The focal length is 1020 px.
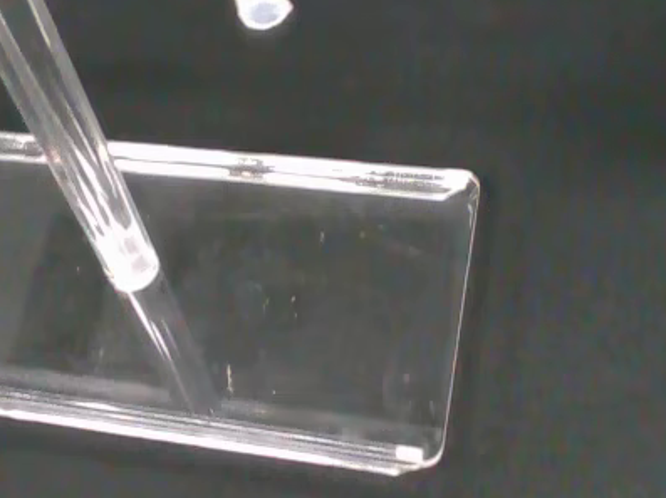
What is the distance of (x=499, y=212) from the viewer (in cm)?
31.6

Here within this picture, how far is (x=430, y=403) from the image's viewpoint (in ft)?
0.924

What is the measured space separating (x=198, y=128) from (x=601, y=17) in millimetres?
142

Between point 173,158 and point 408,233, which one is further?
point 173,158

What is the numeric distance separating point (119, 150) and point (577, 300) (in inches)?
6.16

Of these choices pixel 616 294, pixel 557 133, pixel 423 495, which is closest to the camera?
pixel 423 495

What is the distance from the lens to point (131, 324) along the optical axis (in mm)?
304

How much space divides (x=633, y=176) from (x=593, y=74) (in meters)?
0.044

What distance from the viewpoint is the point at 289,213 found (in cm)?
32.1

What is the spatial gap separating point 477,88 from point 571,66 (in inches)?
1.24

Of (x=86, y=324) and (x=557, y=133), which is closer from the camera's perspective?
(x=86, y=324)

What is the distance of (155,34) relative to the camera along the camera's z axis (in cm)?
37.5

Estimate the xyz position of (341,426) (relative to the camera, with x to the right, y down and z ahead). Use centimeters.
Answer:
(0.2, 4.9, 28.0)

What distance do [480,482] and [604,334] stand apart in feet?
0.183

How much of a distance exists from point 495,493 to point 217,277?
104mm

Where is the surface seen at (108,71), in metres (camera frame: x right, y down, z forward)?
(-0.081, -0.065, 0.367)

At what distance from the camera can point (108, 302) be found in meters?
0.310

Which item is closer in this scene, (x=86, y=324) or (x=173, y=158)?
(x=86, y=324)

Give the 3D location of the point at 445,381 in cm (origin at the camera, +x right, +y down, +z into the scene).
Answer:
(3.1, 3.7, 28.4)

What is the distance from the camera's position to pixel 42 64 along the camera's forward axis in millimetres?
231

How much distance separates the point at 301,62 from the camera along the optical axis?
359 mm

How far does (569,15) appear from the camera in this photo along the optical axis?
35.8 cm

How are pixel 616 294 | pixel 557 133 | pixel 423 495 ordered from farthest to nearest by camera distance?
pixel 557 133, pixel 616 294, pixel 423 495
